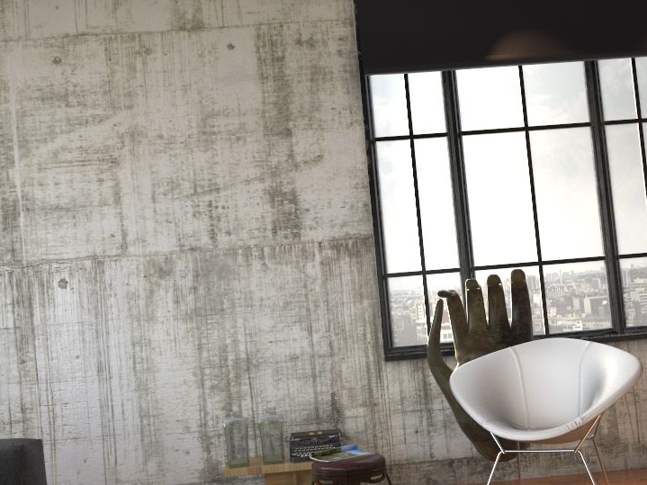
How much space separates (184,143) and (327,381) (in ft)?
6.67

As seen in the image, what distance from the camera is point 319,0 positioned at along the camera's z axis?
6.09 metres

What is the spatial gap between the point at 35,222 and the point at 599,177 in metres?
4.22

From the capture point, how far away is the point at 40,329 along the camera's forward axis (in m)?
5.74

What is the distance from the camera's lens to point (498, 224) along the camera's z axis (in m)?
6.04

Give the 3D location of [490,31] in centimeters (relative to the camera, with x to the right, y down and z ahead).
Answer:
(126, -159, 609)

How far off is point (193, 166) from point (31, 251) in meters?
1.32

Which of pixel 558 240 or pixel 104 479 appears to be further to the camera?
pixel 558 240

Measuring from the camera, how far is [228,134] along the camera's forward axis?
5949 millimetres

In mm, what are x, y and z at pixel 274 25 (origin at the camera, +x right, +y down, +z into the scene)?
(-362, -1618, 6058)

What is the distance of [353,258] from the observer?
19.3ft

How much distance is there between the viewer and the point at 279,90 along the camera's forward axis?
6.00 metres

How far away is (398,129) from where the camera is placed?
20.0 ft

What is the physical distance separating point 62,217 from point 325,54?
89.6 inches

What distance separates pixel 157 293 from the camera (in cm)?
580

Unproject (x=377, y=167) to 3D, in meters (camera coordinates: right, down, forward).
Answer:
(0.41, -0.56, 6.06)

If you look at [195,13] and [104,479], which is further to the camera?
[195,13]

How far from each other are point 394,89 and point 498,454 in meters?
3.02

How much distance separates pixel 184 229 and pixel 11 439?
266 cm

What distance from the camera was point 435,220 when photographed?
19.8 ft
